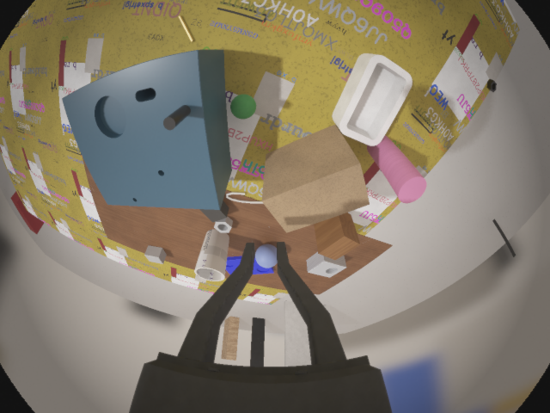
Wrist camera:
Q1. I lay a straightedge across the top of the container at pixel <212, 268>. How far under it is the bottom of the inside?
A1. 3in

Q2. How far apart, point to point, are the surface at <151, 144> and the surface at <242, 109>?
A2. 3in

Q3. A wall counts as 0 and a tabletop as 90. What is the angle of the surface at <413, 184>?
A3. 90°

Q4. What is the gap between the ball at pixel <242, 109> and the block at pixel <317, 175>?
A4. 2in

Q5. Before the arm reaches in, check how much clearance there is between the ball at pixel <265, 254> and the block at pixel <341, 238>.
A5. 3in

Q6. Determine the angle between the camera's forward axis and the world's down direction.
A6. 44°

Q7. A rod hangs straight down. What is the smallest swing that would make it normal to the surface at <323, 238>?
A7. 90°

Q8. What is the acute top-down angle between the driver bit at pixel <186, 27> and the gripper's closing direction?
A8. 71°

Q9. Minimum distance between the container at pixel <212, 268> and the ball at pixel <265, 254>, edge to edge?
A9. 2in

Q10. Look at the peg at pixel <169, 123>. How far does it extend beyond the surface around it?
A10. 1in

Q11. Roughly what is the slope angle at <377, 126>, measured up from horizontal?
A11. 89°

